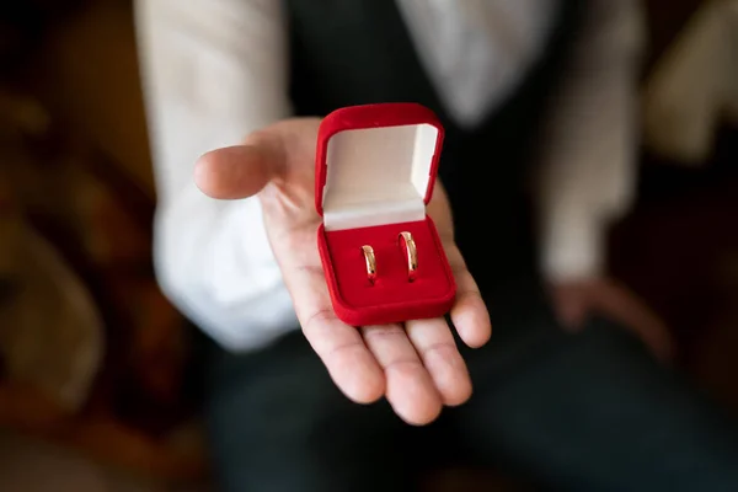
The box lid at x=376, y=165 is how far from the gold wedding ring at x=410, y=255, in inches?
Straight line: 1.5 in.

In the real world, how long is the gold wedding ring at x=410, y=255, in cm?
Probably 1.9 cm.

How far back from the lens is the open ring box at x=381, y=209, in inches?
It's 18.2 in away.

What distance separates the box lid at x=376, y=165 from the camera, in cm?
45.4 cm or so.

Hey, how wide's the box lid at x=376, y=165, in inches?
About 2.2 in.

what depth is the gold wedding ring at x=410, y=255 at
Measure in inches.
That's 17.8 in.

